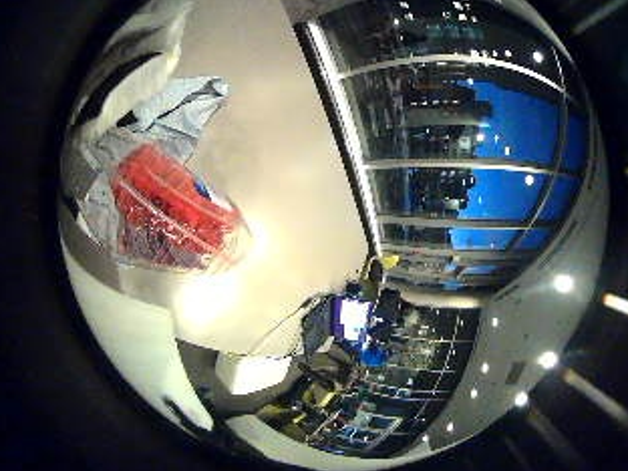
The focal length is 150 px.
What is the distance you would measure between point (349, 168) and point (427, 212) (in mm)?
1639

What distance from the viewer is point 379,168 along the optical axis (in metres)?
1.916

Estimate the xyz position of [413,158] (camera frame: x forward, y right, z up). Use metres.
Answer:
(1.552, 1.305, 0.961)

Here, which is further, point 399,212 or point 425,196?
point 399,212

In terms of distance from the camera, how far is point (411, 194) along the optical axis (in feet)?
7.116

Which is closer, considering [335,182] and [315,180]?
[315,180]

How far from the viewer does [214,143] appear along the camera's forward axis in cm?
27.3

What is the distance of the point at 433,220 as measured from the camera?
218.4 centimetres

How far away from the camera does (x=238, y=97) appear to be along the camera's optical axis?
10.56 inches

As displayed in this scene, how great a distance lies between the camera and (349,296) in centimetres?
104.0

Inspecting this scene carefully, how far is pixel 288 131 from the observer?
435mm

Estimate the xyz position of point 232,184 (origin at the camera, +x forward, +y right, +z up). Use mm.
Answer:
(340, -205, 116)

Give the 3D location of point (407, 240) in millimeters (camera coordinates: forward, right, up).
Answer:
(3094, 2086, -197)

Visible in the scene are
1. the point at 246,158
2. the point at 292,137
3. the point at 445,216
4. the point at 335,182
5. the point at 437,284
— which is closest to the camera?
the point at 246,158

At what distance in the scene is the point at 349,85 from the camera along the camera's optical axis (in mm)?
1202

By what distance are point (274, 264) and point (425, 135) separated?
2038 mm

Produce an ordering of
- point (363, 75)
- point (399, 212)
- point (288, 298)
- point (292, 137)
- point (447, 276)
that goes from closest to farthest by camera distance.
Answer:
point (292, 137)
point (288, 298)
point (363, 75)
point (399, 212)
point (447, 276)

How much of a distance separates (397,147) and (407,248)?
2443 millimetres

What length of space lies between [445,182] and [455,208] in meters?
0.551

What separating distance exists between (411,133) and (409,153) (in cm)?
27.8

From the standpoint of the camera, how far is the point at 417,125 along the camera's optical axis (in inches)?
47.37

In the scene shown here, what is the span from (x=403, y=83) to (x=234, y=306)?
2167 millimetres

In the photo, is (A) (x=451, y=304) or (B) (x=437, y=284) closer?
(A) (x=451, y=304)
